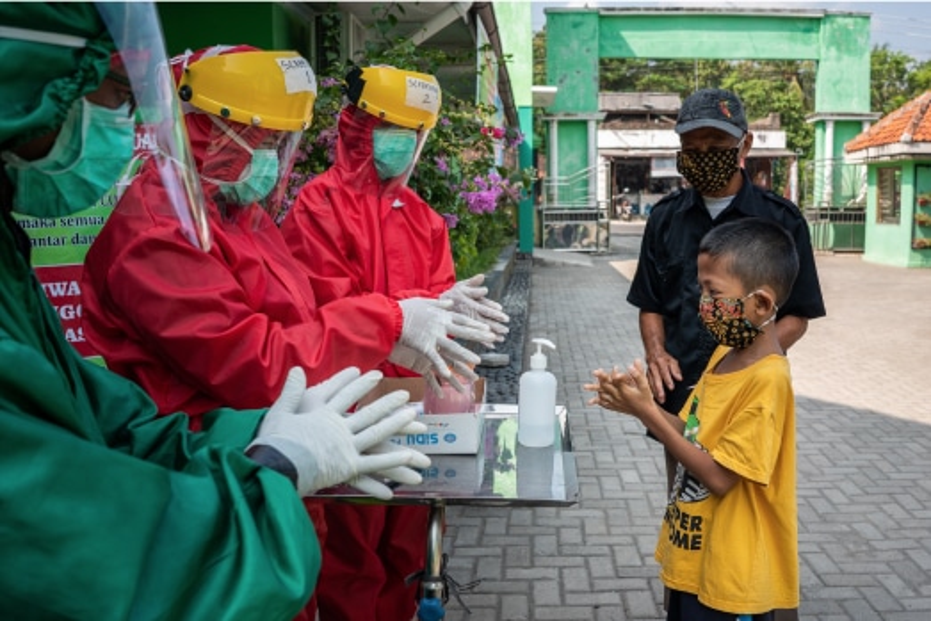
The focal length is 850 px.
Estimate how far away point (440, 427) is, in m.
2.160
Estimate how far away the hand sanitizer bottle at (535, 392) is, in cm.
234.0
